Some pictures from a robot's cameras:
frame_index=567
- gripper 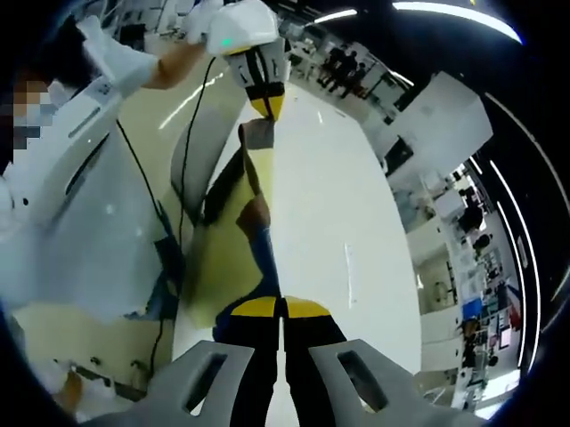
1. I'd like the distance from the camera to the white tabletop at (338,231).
about 77.8 cm
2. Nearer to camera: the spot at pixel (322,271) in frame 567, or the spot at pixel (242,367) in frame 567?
the spot at pixel (242,367) in frame 567
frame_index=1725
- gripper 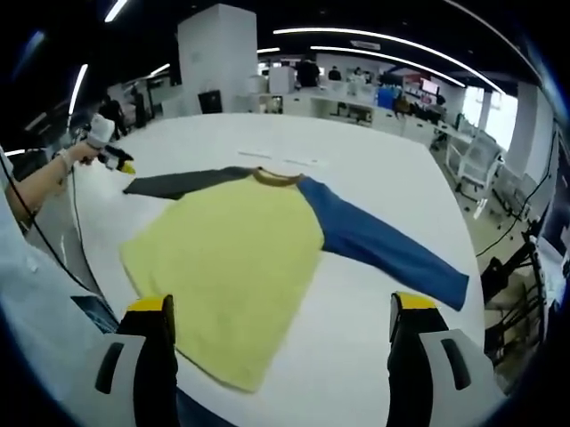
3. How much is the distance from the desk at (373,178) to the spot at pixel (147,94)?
about 591.9 cm
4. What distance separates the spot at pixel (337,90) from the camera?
about 186.7 cm
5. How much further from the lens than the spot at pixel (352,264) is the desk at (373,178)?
about 19.6 cm
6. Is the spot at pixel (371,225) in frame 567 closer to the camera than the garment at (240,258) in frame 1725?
no
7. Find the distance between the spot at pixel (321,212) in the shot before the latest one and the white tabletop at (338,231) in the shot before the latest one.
about 11.2 cm
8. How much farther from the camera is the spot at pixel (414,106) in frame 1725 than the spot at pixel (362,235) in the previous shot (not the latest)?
71.5 cm
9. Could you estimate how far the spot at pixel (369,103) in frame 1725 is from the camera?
about 181.9 cm
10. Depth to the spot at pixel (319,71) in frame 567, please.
about 415.9 cm
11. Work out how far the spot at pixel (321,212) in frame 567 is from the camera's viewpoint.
about 79.0 cm
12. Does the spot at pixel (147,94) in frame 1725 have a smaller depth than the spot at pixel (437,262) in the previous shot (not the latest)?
no
